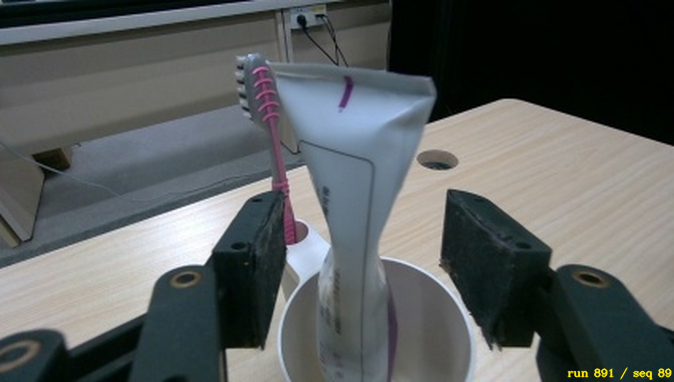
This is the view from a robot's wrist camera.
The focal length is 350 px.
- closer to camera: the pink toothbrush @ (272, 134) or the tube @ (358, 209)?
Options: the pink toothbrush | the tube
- the tube
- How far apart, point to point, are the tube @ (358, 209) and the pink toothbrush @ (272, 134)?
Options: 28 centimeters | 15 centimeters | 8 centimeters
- 8 centimeters
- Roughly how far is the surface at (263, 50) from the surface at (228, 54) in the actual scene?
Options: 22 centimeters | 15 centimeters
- 15 centimeters
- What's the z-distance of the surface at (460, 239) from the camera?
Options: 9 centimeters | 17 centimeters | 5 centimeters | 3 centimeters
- 9 centimeters
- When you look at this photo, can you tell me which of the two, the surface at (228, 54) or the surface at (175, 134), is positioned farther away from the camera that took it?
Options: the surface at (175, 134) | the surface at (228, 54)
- the surface at (175, 134)
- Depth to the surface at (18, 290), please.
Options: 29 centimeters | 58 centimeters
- 29 centimeters
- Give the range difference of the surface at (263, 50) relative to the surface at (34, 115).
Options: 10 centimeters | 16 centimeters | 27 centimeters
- 27 centimeters
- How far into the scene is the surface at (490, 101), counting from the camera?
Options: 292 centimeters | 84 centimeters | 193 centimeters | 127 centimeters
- 127 centimeters
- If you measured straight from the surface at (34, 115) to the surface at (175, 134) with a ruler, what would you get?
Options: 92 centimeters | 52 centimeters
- 92 centimeters
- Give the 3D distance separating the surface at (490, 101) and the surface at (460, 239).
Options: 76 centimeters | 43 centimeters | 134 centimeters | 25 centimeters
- 134 centimeters
